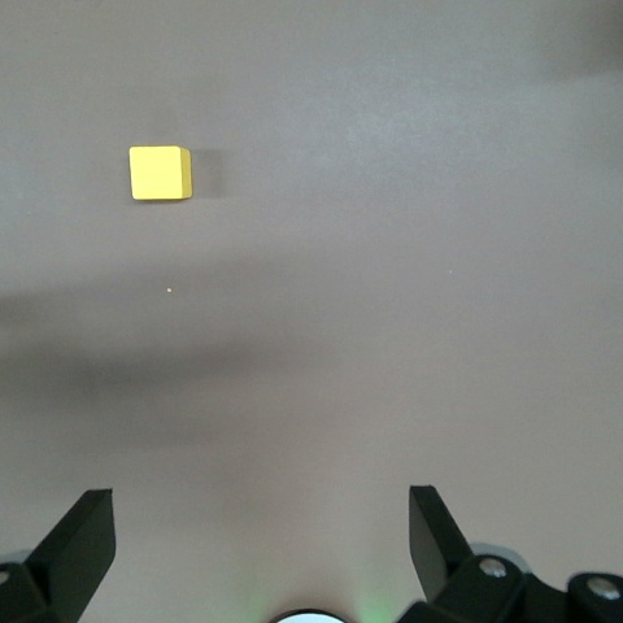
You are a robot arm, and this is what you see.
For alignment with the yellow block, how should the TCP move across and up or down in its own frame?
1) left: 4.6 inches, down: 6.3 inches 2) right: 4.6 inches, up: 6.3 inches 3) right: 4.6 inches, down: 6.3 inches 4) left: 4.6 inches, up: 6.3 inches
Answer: 4)
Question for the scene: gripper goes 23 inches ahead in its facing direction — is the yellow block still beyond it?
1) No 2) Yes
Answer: 1)
